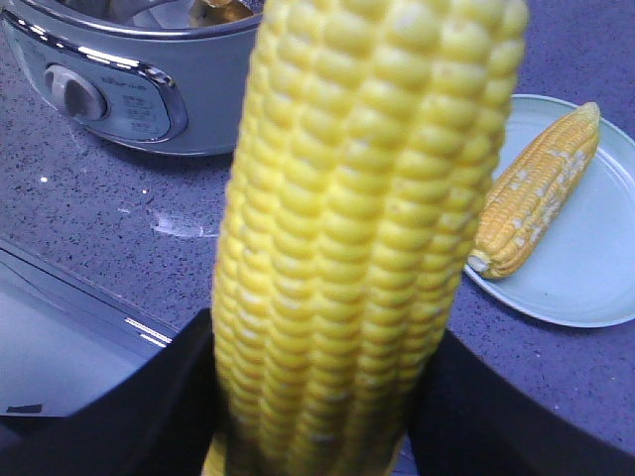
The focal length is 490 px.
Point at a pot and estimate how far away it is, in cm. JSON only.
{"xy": [151, 74], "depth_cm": 28.1}
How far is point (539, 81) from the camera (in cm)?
46.2
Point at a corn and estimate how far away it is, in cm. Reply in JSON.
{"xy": [375, 113], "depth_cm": 7.0}
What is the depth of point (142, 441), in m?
0.06
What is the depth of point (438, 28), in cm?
6.7
